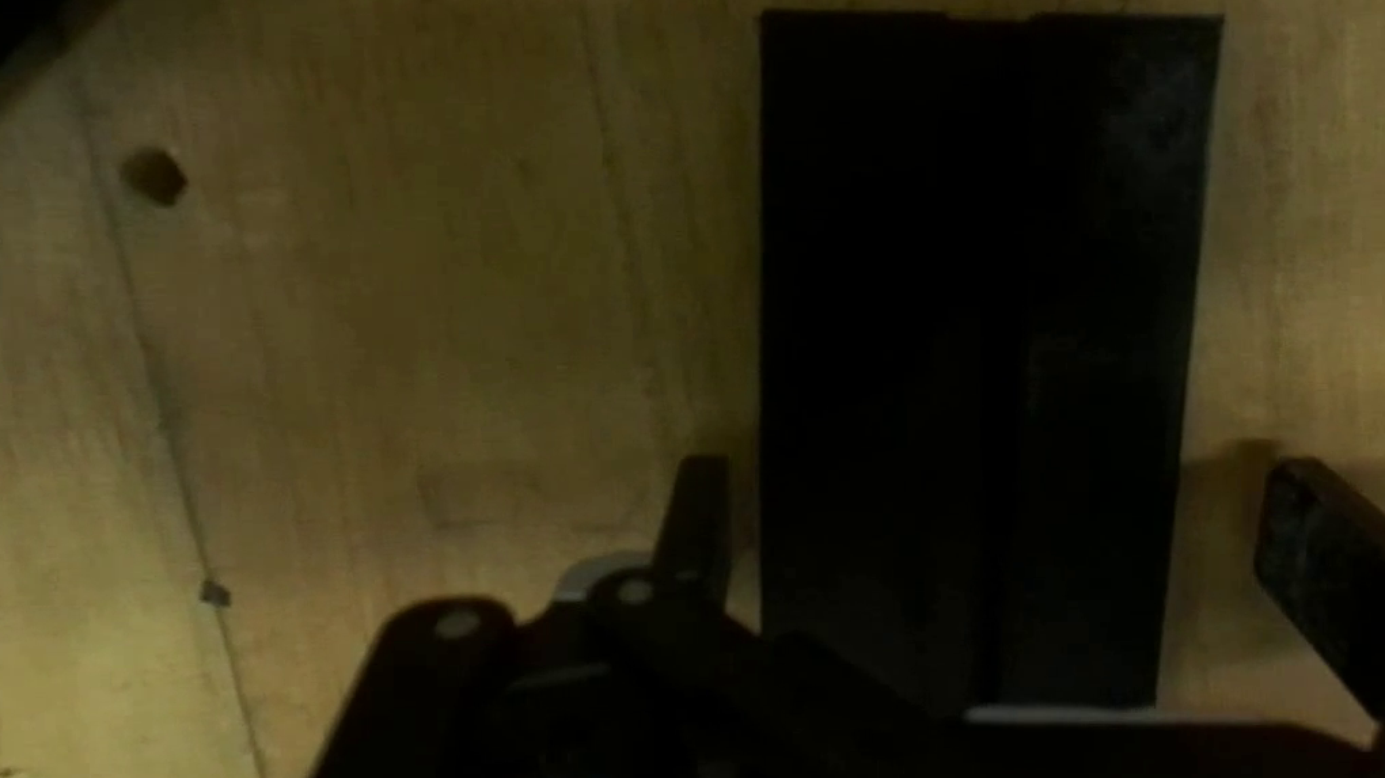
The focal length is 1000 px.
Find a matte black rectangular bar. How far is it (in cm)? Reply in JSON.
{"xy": [985, 144], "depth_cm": 14.3}
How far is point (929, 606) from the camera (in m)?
0.160
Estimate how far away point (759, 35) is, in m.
0.148
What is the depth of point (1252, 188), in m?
0.154
